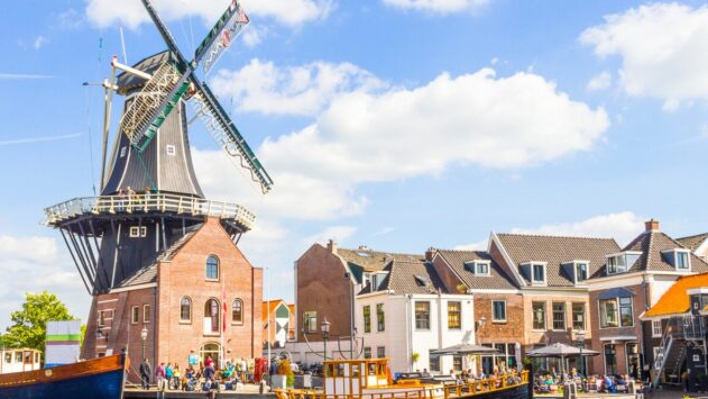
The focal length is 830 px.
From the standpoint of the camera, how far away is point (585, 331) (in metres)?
58.5

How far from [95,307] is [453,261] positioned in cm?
2494

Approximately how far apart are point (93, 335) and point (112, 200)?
9.97 meters

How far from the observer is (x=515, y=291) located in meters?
57.6

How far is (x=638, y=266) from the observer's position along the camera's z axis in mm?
54096

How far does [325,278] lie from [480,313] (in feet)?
39.7

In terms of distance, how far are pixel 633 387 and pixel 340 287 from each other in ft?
82.3

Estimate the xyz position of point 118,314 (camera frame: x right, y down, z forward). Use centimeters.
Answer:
(-1532, 744, 5305)

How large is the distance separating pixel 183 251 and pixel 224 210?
16.1 ft

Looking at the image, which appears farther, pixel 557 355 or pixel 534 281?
pixel 534 281

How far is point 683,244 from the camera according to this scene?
6020 centimetres

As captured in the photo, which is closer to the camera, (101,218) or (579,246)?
(101,218)

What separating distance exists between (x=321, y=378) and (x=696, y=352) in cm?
2094

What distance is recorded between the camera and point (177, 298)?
50.5 meters

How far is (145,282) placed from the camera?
51.4 metres

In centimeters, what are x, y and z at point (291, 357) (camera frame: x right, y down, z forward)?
(-475, 1191, 6205)

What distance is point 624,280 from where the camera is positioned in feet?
178

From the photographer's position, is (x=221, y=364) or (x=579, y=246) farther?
(x=579, y=246)

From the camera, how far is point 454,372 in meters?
50.9

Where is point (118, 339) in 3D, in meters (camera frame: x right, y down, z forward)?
(-15.23, 9.06, 52.66)

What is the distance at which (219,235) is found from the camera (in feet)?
177
